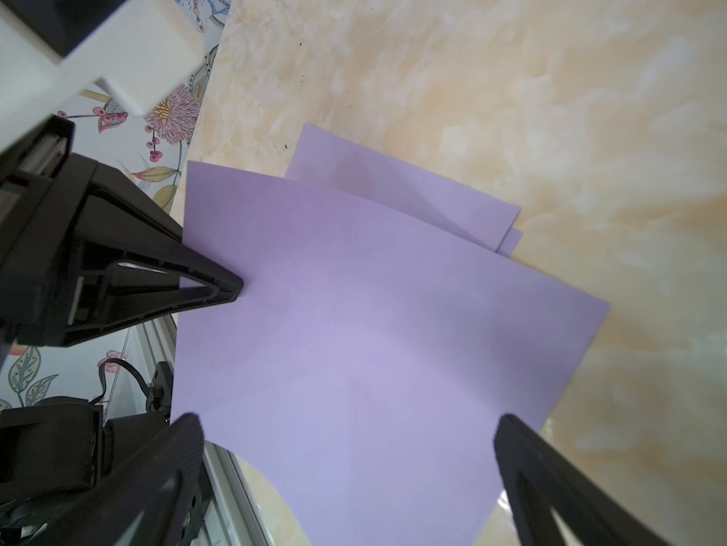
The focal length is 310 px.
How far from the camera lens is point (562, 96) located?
13.8 cm

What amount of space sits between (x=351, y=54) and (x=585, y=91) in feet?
0.571

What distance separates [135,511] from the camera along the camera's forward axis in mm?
64

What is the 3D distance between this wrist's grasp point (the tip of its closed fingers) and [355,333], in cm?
7.7

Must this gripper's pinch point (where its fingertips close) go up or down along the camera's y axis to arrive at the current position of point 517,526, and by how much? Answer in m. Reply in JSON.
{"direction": "down", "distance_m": 0.020}

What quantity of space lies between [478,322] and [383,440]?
0.257 ft

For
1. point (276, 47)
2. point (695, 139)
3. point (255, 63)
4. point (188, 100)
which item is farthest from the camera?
point (188, 100)

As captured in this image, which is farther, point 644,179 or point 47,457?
point 47,457

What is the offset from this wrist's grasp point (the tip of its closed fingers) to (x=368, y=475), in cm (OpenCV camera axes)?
(0.6, 5.5, 7.3)

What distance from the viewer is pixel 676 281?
0.108 metres

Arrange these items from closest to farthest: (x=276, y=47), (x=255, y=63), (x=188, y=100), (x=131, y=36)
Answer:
(x=131, y=36), (x=276, y=47), (x=255, y=63), (x=188, y=100)

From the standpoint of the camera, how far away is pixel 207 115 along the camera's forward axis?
43.8 centimetres

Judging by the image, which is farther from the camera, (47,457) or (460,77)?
(47,457)

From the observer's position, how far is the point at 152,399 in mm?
357

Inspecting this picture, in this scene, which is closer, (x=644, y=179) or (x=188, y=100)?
(x=644, y=179)

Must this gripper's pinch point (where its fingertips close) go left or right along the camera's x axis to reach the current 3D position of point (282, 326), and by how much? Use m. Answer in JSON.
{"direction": "left", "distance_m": 0.043}

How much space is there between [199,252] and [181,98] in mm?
477

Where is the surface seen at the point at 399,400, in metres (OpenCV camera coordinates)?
(0.018, 0.062, 0.164)

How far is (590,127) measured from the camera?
0.425 ft

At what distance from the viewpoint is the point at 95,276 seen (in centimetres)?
11.7

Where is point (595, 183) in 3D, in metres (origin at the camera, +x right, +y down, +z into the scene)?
(0.093, -0.034, 0.126)

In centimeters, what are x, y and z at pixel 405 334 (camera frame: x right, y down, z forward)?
(2.2, 3.0, 16.3)

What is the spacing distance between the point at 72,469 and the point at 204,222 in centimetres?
26.9

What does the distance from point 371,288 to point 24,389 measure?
26.73 inches

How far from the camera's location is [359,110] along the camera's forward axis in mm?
224

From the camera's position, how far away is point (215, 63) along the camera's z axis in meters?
0.451

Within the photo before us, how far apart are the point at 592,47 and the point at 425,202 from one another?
9.2 centimetres
